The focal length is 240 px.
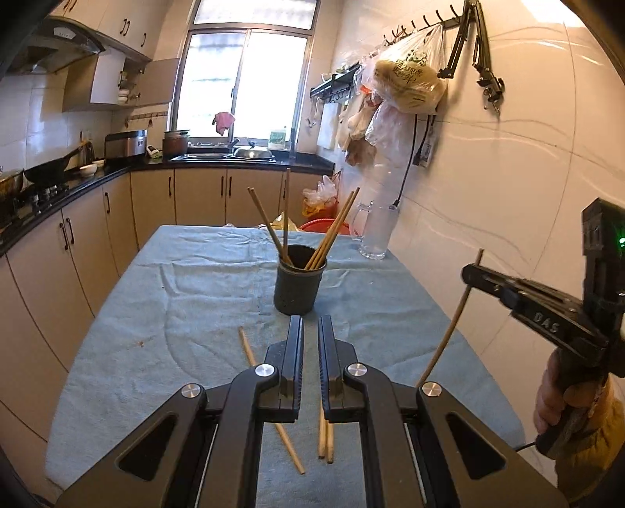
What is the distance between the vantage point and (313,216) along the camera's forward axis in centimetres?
141.4

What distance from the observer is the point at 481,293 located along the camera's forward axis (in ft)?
1.584

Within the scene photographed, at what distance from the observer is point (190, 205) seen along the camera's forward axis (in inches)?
56.63

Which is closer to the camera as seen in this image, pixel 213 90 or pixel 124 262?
pixel 124 262

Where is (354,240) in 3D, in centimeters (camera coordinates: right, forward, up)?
(13.7, 75.0, 6.4)

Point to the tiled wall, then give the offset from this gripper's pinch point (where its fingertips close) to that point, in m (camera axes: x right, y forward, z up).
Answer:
[508,195], offset (0.456, 0.270, 0.185)

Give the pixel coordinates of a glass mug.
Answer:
[375, 234]

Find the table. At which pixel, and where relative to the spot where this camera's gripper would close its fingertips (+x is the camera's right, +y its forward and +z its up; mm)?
(176, 313), offset (-225, 219, -54)

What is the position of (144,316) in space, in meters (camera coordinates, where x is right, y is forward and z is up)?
(-0.279, 0.323, -0.093)

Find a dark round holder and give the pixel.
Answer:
(299,281)

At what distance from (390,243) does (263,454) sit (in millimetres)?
842

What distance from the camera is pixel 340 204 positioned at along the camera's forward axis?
1430 mm

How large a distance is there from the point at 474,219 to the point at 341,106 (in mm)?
1235

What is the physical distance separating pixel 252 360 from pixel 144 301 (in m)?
0.230

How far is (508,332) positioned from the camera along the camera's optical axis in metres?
0.389

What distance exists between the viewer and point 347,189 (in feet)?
4.345

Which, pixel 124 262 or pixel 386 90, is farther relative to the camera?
pixel 124 262

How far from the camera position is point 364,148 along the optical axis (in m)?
1.075

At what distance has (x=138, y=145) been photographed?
1174mm

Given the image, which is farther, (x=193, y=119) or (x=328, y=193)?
(x=193, y=119)

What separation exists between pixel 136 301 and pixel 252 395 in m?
0.410
